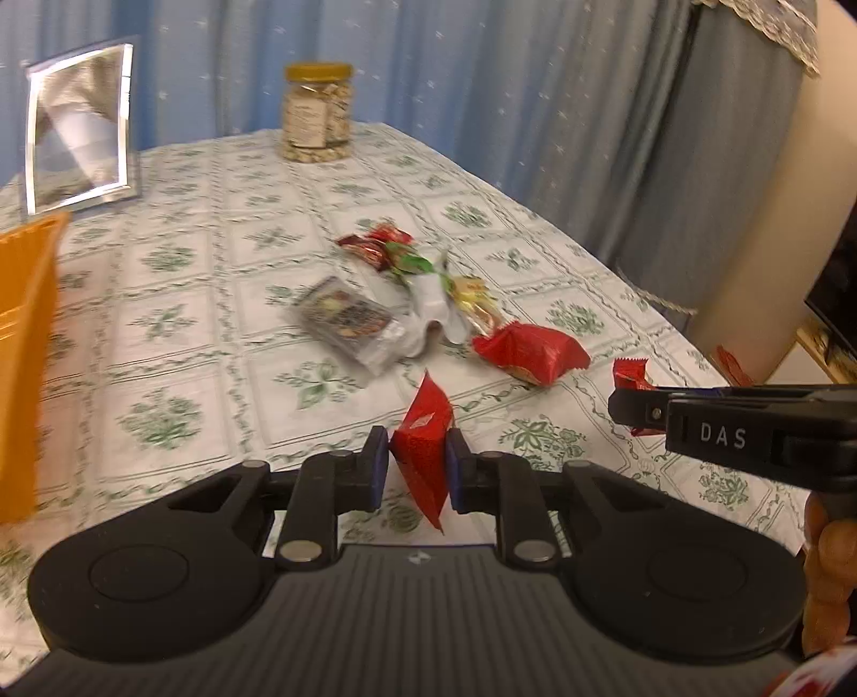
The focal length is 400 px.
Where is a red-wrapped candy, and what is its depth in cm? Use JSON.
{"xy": [534, 354], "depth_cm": 22.8}
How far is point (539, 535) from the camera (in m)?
0.064
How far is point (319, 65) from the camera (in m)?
0.437
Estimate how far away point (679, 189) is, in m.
0.931
